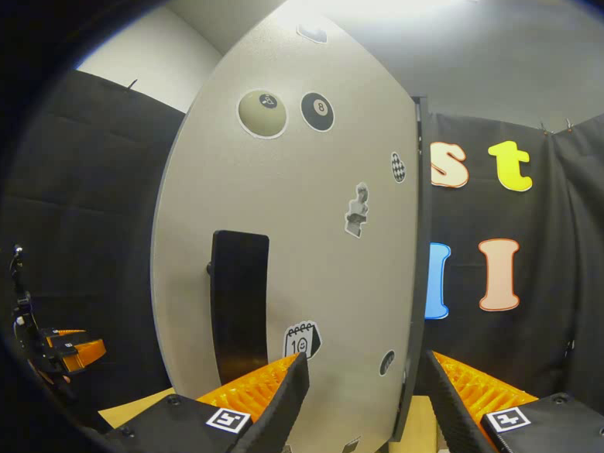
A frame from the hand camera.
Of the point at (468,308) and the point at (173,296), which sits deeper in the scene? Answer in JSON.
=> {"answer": "point at (468,308)"}
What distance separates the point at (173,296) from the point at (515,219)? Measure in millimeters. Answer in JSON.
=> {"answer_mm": 963}
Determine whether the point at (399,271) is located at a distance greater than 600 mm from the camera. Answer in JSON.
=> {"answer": false}
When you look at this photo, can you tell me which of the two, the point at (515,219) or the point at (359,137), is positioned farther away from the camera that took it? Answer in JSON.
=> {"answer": "point at (515,219)"}
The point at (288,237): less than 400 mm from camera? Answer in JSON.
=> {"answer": true}
